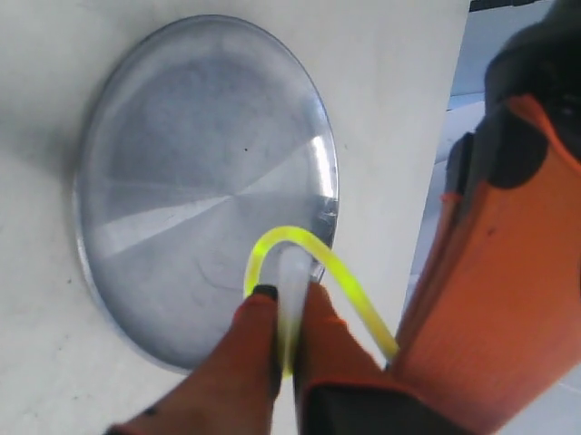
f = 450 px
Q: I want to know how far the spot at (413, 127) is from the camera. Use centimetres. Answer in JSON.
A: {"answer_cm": 60}
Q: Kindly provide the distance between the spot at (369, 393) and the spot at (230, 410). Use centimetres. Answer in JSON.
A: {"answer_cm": 2}
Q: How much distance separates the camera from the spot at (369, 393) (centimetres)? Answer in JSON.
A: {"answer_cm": 7}
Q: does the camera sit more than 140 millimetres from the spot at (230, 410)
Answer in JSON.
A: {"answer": false}
